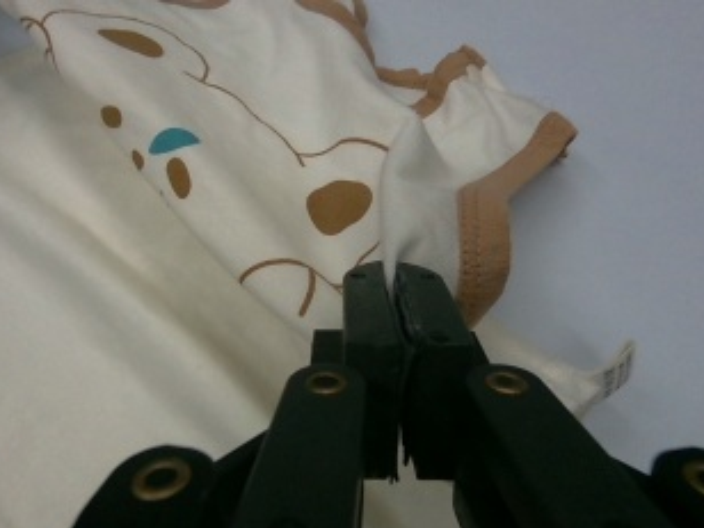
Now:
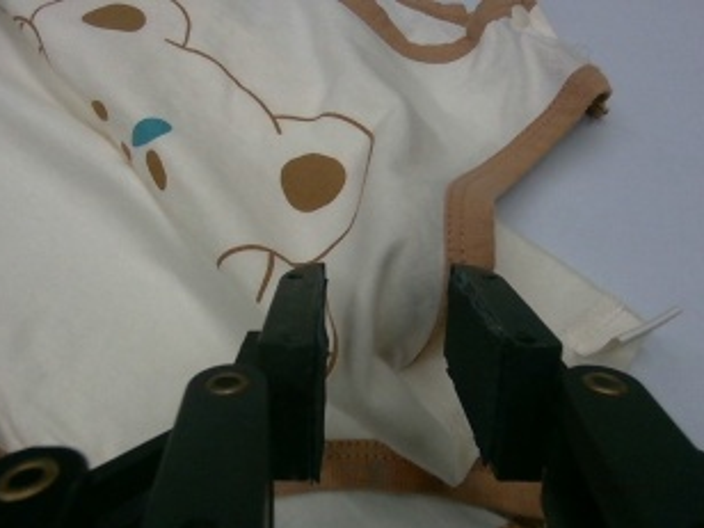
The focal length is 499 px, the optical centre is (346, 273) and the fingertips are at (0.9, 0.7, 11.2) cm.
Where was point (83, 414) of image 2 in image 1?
[29, 511]
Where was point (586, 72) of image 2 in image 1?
[553, 116]
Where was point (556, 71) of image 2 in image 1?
[526, 116]
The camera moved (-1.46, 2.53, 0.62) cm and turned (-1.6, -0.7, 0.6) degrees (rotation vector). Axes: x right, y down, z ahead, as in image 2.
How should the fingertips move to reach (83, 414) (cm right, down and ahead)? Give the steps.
Same point in image 1: (29, 511)
Lens distortion: small
With the camera's turn undone = (29, 511) rotated by (1.6, 0.7, -0.6) degrees = (44, 496)
Disparity in y = 496 - 414 = 82 px
Pixels from centre = 496 - 273 = 223 px
Depth = (focal length * move down - pixels from centre * move ahead) / disparity = (499 * 2.53 - 223 * 0.62) / 82 = (1262.47 - 138.26) / 82 = 1124.21 / 82 = 13.7 cm
Right of the camera = (x - centre x) * depth / focal length = (83 - 346) * 13.7 / 499 = -7.2 cm
Down from the camera = (y - centre y) * depth / focal length = (414 - 273) * 13.7 / 499 = 3.9 cm
Offset = (right, down, depth) - fingertips = (-7.2, 3.9, 13.7) - (0.9, 0.7, 11.2) = (-8.1, 3.2, 2.5) cm
Between the fingers? no
